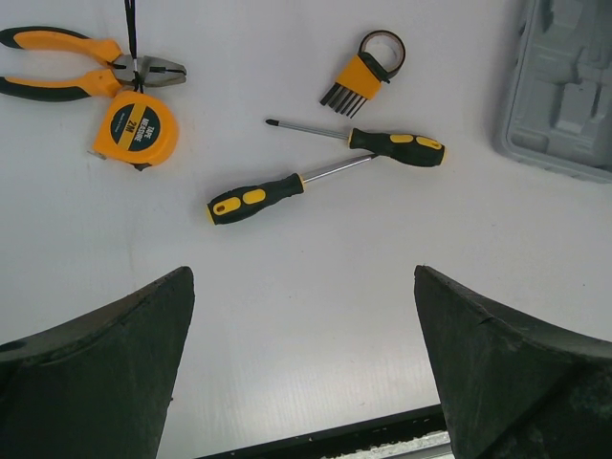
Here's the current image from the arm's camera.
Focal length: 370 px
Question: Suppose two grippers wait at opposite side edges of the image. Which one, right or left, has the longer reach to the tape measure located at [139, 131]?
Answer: Right.

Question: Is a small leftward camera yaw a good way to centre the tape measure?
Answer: Yes.

